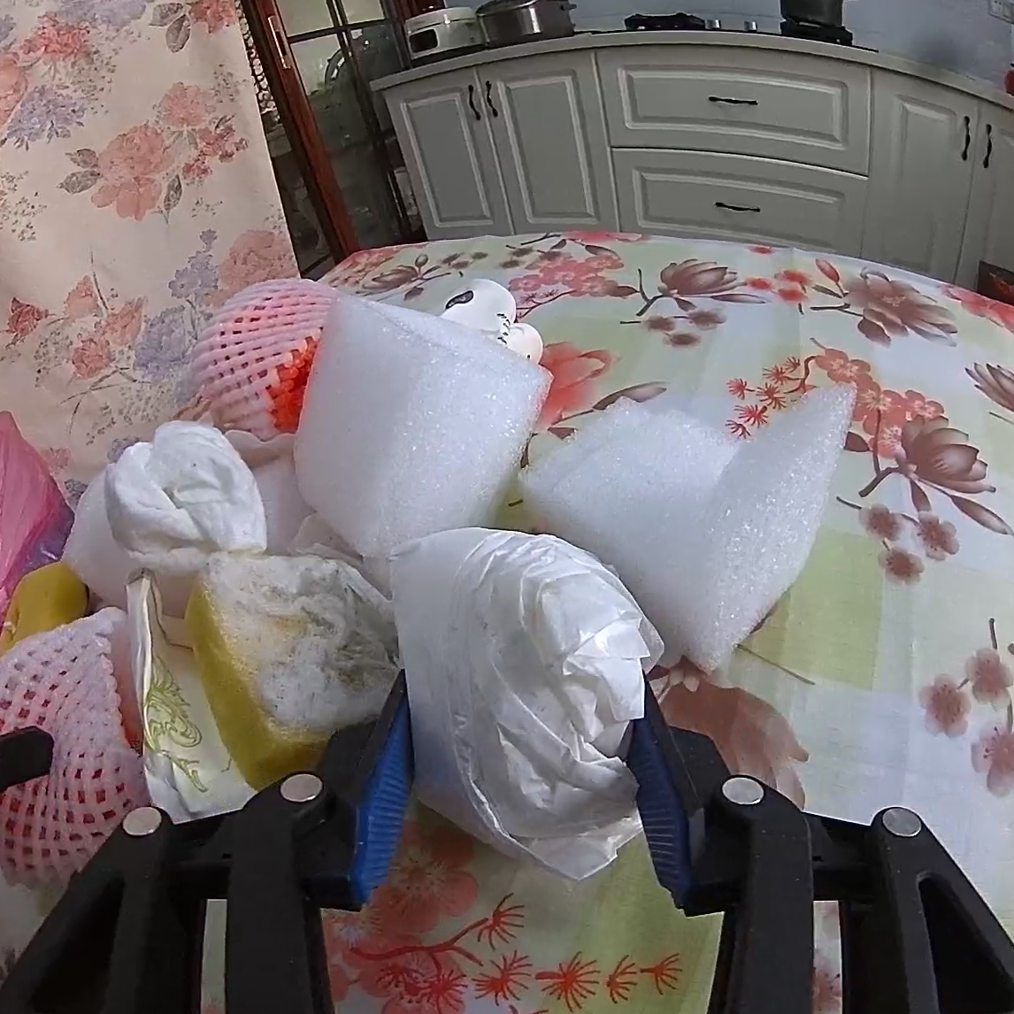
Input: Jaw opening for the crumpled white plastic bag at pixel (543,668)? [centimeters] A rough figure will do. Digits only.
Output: 5
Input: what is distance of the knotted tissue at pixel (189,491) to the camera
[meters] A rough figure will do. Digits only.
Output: 0.13
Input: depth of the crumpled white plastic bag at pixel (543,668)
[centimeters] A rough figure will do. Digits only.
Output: 10
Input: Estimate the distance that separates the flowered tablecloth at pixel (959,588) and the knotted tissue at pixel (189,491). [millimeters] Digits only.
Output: 241
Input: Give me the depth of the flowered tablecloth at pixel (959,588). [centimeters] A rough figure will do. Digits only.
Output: 14
